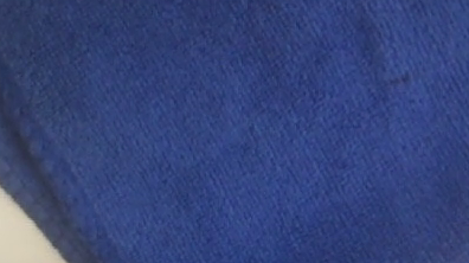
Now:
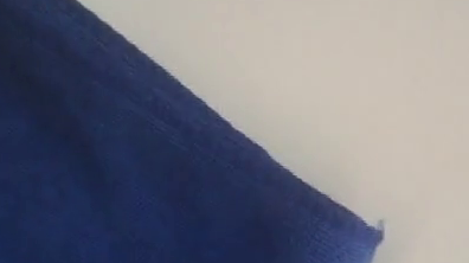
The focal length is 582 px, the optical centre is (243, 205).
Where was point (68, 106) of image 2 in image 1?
out of view
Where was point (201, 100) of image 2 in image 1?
out of view
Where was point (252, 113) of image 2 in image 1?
out of view
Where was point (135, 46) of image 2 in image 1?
out of view
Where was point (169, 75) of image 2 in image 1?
out of view
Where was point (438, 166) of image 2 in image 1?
out of view
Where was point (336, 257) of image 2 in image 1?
out of view
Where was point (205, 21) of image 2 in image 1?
out of view
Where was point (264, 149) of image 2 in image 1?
out of view
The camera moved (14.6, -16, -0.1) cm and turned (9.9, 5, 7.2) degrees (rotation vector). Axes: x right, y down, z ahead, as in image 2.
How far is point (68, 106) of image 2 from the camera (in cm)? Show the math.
Match in image 1: out of view, so can't triangulate
Depth by eye ~ 15.6 cm
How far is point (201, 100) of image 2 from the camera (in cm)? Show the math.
Match in image 1: out of view, so can't triangulate
Depth by eye ~ 15.9 cm
